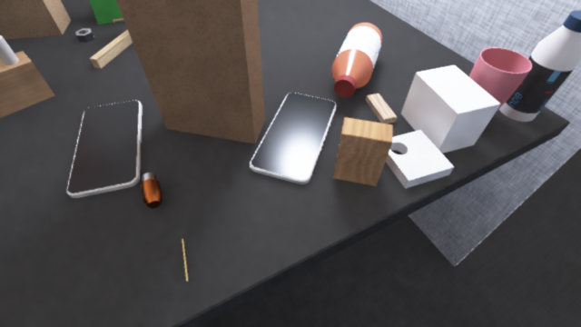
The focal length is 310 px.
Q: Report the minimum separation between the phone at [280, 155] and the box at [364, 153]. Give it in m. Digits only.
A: 0.023
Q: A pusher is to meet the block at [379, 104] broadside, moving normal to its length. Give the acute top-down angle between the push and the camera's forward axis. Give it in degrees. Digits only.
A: 74
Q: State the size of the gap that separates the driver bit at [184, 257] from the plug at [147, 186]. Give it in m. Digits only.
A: 0.050
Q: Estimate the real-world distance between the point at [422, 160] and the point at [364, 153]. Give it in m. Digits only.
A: 0.093
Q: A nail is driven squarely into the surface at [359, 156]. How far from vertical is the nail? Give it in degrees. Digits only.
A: 90
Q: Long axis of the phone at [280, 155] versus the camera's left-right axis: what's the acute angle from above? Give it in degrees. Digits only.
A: 72
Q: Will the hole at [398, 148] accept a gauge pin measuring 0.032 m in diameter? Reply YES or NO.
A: NO
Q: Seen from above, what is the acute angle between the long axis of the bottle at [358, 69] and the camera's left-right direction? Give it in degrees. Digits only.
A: 70
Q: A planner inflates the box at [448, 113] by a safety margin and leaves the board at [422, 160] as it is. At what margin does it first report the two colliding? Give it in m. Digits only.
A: 0.004
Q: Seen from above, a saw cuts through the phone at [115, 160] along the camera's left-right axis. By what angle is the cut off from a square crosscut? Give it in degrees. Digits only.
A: 17
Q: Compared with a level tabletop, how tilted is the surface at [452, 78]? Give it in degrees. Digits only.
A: 0
